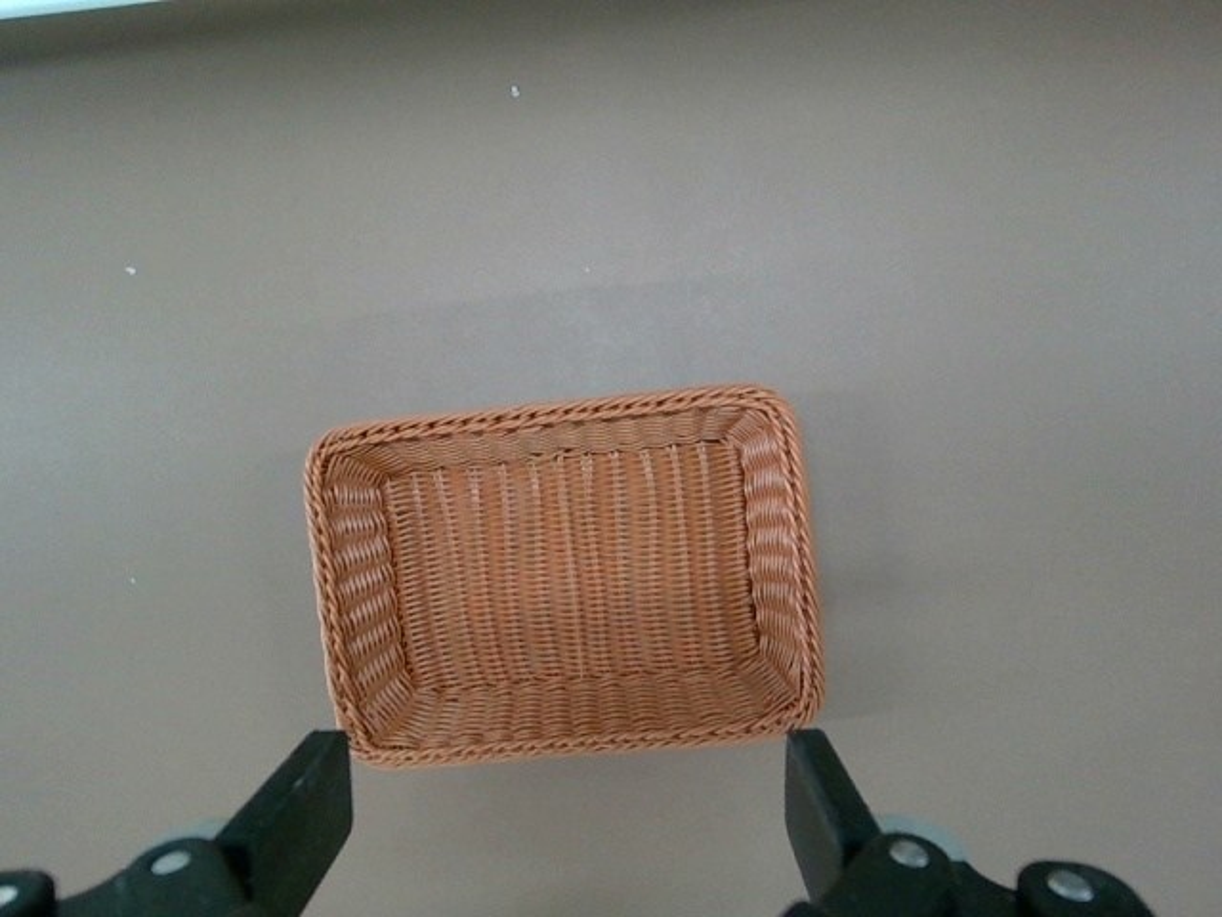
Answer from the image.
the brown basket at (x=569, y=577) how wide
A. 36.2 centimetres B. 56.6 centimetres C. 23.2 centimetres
C
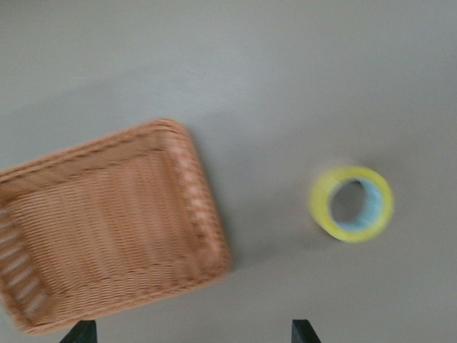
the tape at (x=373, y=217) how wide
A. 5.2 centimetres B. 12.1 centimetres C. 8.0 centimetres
B
